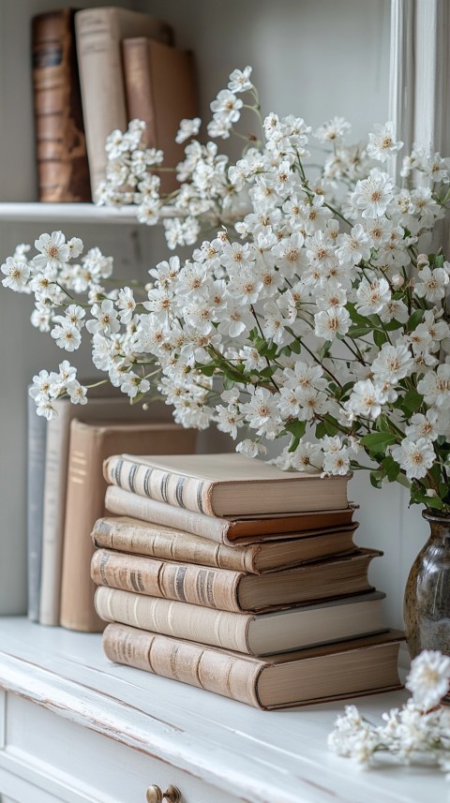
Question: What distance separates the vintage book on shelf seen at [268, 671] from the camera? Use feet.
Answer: Roughly 4.1 ft.

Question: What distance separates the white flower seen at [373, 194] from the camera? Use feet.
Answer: Roughly 4.0 ft.

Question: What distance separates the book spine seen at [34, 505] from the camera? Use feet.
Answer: Roughly 5.2 ft.

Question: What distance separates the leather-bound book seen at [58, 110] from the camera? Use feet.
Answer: Roughly 5.1 ft.

